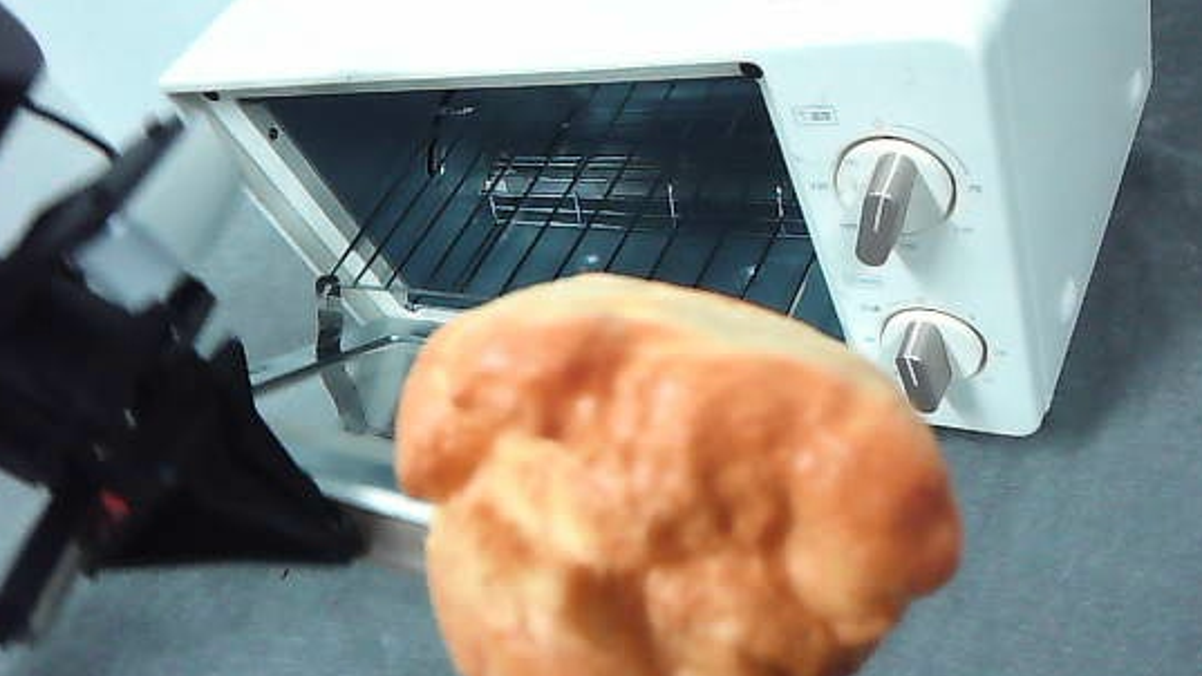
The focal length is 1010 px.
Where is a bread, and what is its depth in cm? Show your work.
Location: (670, 540)
Endpoints: (431, 341), (850, 673)
Size in pixels = sqrt((850 - 431)^2 + (673 - 341)^2) = 535 px
True size: about 4.6 cm
Distance = focal length * true size / size in pixels = 1010 * 4.6 / 535 = 8.7 cm
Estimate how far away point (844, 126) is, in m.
0.30
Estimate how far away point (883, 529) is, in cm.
8.0
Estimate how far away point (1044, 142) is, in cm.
31.8
